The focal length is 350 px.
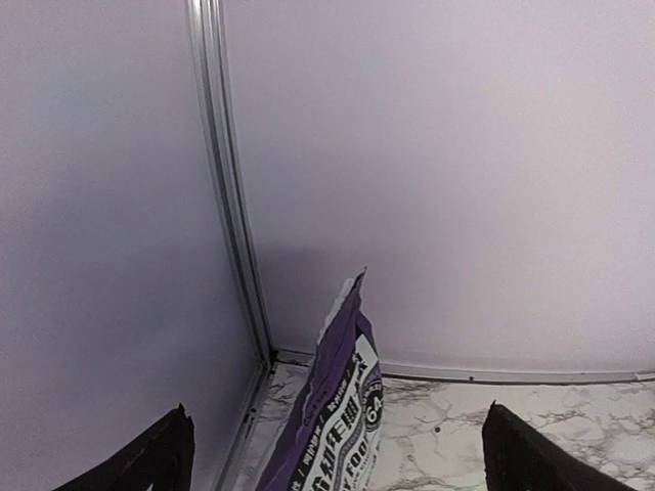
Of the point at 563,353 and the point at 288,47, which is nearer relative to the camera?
the point at 288,47

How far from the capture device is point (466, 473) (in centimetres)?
42.2

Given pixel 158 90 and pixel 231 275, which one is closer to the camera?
pixel 158 90

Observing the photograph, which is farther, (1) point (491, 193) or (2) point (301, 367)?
(2) point (301, 367)

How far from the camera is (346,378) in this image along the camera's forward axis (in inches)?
11.93

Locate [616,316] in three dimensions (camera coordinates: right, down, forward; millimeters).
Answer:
(500, 113, 463)

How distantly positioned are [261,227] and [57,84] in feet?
1.135

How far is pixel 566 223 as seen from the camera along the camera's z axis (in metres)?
0.401

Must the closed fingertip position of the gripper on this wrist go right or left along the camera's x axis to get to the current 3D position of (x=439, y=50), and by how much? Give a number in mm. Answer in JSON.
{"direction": "right", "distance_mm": 115}

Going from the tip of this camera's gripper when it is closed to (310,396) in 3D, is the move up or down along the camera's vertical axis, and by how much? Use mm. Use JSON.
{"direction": "down", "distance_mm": 61}

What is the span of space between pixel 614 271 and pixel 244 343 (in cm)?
63.1

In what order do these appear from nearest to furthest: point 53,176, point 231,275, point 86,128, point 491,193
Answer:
point 53,176, point 86,128, point 491,193, point 231,275

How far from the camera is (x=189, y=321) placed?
416 mm

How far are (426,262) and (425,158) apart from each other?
0.155 meters

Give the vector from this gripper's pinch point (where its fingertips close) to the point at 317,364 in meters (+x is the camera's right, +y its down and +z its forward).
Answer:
(-0.014, 0.034, 0.166)

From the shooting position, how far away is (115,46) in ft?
0.776

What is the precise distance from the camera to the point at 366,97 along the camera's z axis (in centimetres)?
37.2

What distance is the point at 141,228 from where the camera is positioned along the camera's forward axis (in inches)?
12.51

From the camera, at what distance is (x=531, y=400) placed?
510 millimetres

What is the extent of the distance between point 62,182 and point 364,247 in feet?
1.253

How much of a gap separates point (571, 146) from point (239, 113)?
422mm

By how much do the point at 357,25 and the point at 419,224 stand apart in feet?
0.865

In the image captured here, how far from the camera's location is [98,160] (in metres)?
0.250

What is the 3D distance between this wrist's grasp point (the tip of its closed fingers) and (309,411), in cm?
18.0

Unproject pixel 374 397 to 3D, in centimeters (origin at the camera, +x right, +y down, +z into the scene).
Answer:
(4.5, 16.4, 36.8)

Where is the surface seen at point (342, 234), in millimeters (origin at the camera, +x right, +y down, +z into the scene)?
(12, -25, 484)

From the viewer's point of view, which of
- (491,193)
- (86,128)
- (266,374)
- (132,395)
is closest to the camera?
(86,128)
